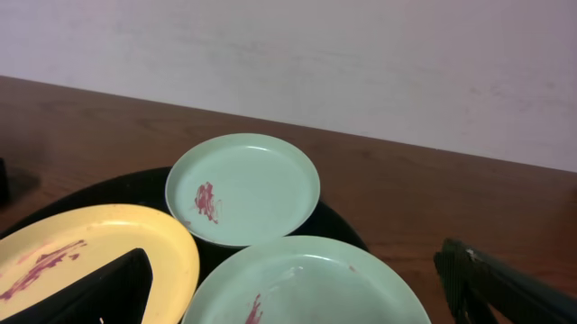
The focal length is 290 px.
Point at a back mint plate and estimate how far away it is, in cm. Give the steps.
Position in the image: (243, 188)
Edges: (165, 189), (320, 189)
Span in pixels = 320 - 165 = 155 px
Real span ~ 18.4 cm
Distance = focal length * real span / span in pixels = 290 * 18.4 / 155 = 34.4 cm
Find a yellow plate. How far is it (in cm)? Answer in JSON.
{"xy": [81, 261], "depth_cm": 26.9}
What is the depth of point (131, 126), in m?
0.525
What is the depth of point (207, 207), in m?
0.345
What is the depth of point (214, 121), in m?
0.587
